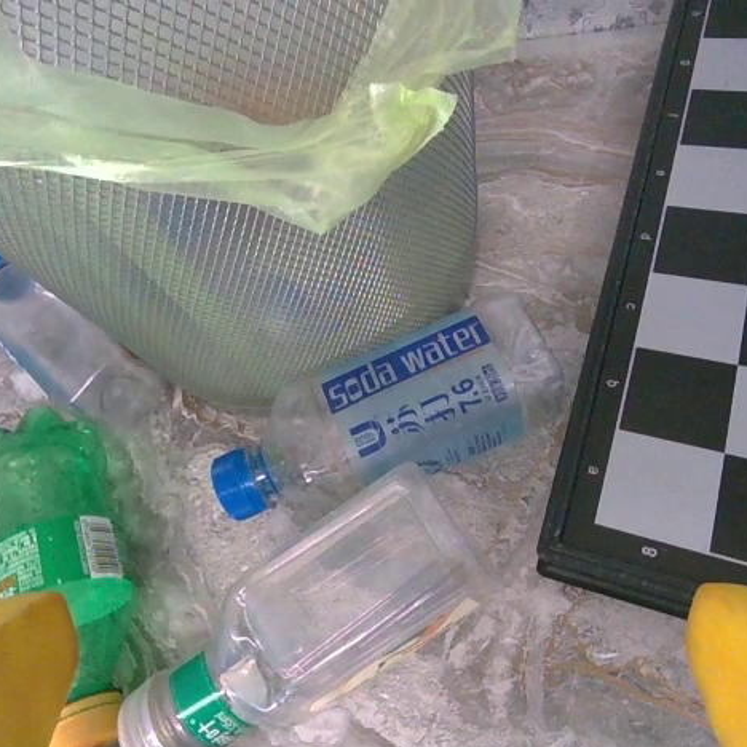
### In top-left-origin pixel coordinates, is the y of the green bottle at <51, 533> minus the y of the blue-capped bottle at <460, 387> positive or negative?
positive

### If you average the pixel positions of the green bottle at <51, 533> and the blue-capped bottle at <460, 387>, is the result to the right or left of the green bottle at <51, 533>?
right

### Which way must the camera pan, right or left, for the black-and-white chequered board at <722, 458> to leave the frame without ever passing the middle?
left

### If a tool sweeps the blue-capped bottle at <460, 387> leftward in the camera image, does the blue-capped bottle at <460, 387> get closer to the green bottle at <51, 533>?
yes

